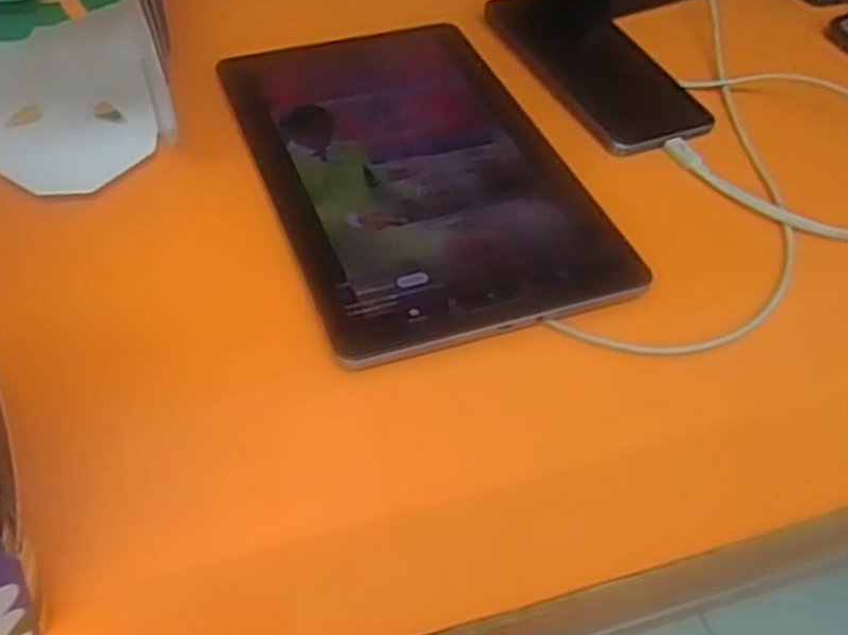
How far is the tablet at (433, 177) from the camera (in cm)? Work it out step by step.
Edges: (374, 34), (500, 331)
Real size ≈ 18.2 cm
Apparent size = √((500 - 374)² + (331 - 34)²) = 323 px
Focal length ≈ 830 px
Distance from the camera = focal length · real size / apparent size = 830 · 18.2 / 323 = 46.8 cm
